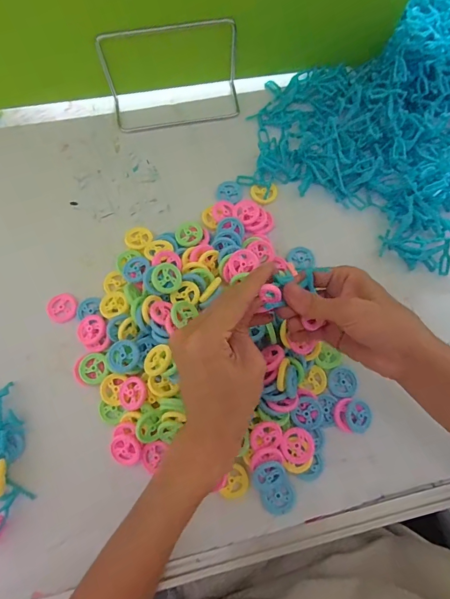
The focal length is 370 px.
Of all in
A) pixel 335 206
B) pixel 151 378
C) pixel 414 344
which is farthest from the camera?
pixel 335 206

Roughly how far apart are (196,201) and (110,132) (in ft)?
0.466

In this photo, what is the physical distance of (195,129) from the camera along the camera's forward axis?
0.454 m

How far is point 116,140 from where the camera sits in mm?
443

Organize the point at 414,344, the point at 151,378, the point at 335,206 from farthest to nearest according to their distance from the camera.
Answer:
1. the point at 335,206
2. the point at 151,378
3. the point at 414,344

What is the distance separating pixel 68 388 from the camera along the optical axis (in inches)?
15.96

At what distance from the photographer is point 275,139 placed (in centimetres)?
44.2

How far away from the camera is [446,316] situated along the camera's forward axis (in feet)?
1.267

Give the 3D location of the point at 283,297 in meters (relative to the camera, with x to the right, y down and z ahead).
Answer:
(0.045, -0.001, 0.286)

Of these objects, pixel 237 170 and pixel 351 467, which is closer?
pixel 351 467

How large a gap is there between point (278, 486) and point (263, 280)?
19.2cm

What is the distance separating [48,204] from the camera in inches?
16.55

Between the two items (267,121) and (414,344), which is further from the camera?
(267,121)

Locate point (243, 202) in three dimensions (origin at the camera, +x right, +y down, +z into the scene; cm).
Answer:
(2.0, -10.7, 40.7)

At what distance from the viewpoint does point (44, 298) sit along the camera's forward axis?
1.316 ft

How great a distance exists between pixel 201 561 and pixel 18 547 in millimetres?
159

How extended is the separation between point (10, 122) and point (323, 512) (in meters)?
0.547

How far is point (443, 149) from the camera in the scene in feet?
1.396

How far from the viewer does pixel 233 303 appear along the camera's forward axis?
0.263 meters

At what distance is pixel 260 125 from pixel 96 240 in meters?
0.240

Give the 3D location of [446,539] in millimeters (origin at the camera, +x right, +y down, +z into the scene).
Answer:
(268, 291, 456)

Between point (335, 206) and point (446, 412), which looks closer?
point (446, 412)

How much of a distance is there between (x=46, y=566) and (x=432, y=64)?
637mm
